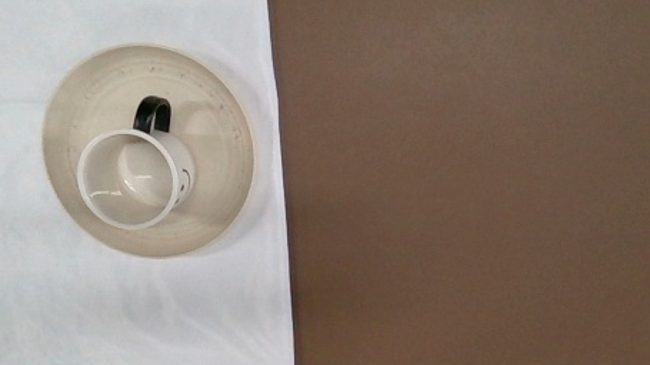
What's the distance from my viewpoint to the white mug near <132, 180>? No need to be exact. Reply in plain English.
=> About 60cm.
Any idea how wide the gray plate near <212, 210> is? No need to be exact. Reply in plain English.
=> 23cm or so.
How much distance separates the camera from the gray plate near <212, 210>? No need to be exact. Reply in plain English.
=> About 61cm from the camera.
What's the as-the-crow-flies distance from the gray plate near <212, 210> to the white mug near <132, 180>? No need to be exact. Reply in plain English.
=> Around 9cm.
